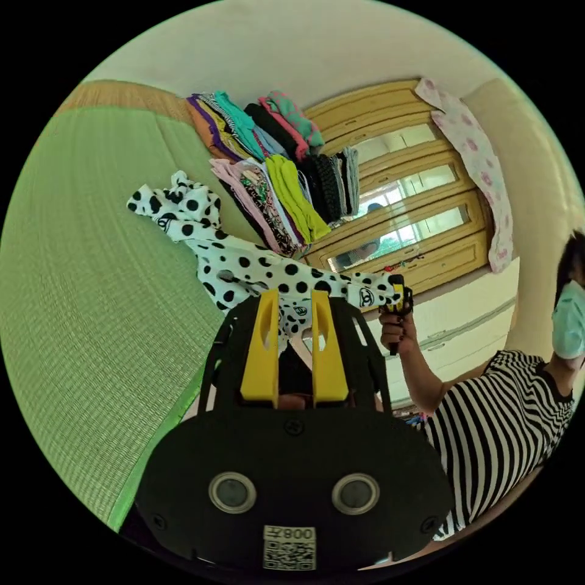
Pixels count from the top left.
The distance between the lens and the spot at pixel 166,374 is 19 centimetres.
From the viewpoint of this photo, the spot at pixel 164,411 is 17 centimetres away.
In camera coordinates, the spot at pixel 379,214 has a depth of 118 centimetres.
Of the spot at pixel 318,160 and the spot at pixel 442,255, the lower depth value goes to the spot at pixel 318,160.
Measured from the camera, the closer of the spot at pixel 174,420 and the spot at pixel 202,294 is the spot at pixel 174,420.
